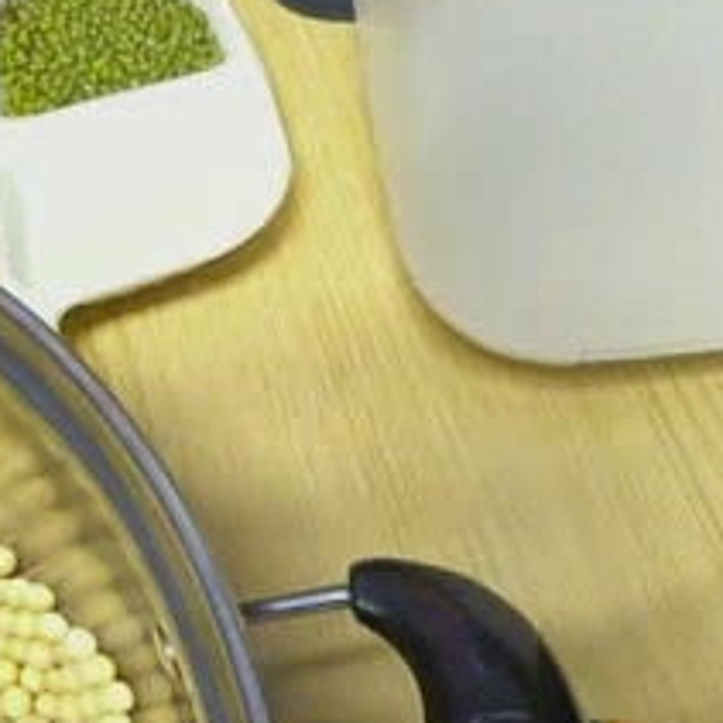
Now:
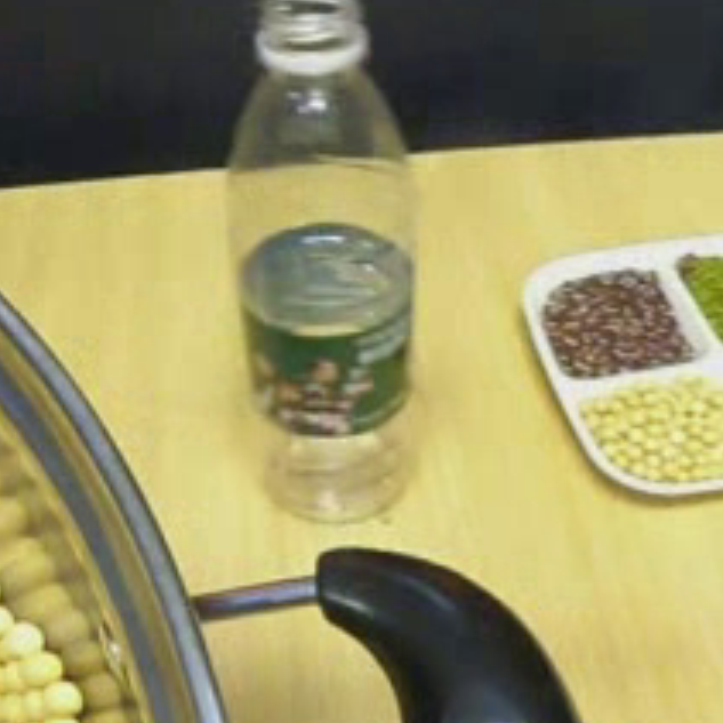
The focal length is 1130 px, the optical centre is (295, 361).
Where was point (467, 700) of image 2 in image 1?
on the gripper
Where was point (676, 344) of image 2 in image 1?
out of view
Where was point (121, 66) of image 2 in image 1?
out of view
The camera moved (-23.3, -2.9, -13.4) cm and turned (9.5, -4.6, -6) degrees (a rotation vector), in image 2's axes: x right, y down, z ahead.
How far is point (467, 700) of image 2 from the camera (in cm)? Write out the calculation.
Same point in image 1: it moves with the camera, so can't triangulate
Depth ~ 11.8 cm
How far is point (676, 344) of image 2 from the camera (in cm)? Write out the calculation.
Same point in image 1: out of view, so can't triangulate
Depth ~ 46.2 cm
